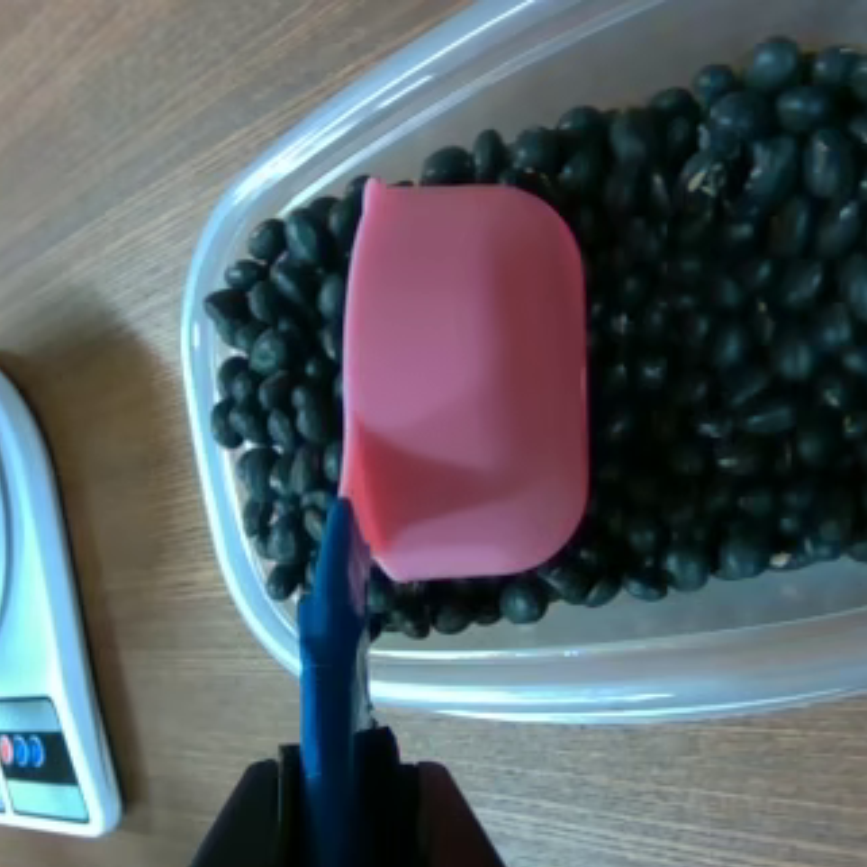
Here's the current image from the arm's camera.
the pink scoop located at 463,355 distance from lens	135mm
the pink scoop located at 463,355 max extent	65mm
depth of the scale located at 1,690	377mm
